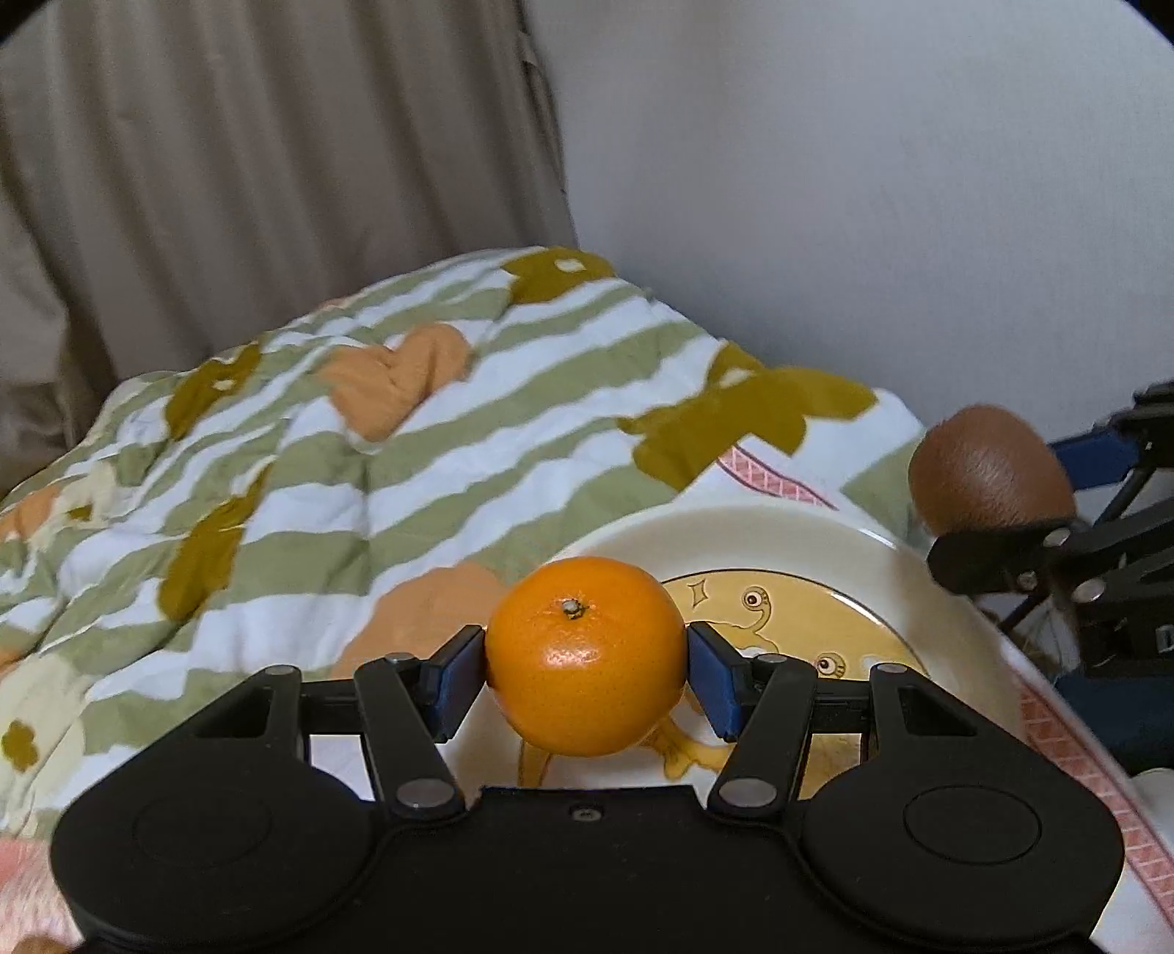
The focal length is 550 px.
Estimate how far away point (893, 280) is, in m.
0.56
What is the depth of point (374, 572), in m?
0.50
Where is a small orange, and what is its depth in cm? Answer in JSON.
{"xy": [585, 643], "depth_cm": 12.6}
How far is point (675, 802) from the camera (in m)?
0.06
